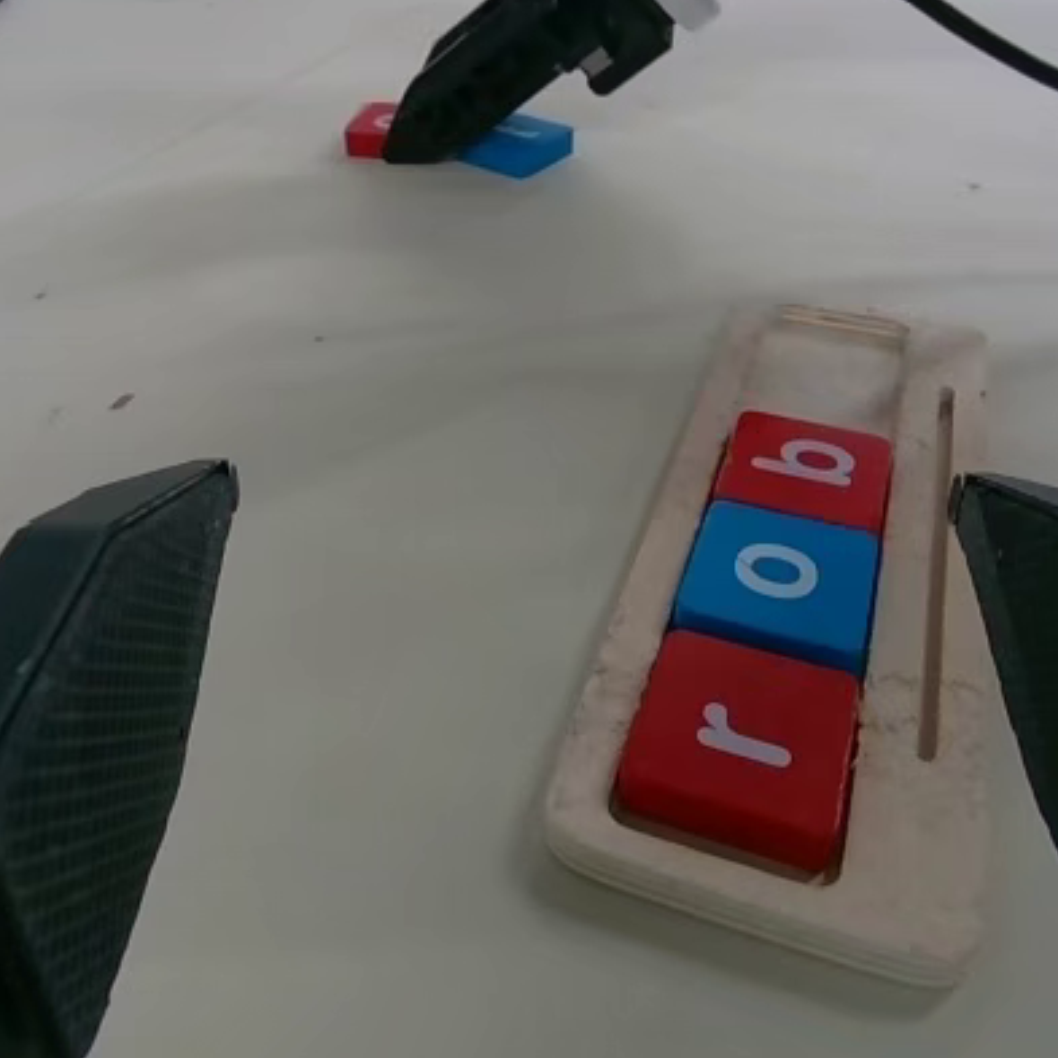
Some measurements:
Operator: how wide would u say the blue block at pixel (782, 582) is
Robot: around 3.1 cm
